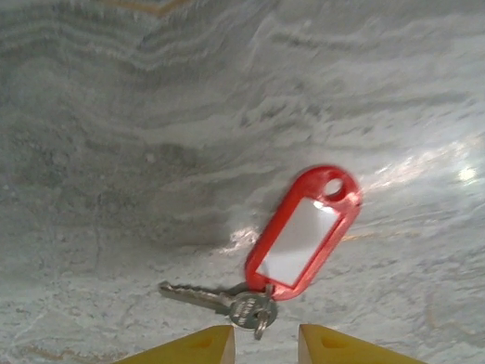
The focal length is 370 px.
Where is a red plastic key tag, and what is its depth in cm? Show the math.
Pixel: (321, 205)
Edges: (269, 283), (344, 171)
Apparent span = √((344 − 269)² + (283 − 171)²) = 135 px
Physical span ≈ 4.3 cm
Depth = focal length × physical span / apparent span = 370 × 4.3 / 135 = 11.8 cm
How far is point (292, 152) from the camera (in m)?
0.102
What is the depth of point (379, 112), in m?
0.100
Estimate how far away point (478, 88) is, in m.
0.099
